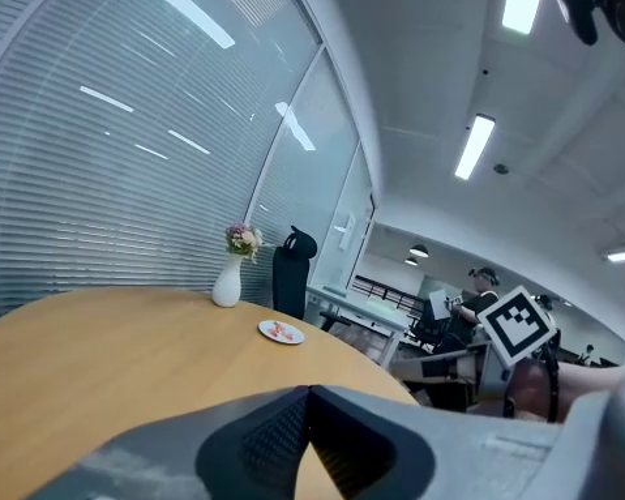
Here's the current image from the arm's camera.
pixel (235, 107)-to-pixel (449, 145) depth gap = 1.779 metres.
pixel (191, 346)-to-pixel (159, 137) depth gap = 0.176 metres.
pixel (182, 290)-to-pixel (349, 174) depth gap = 1.391 metres.
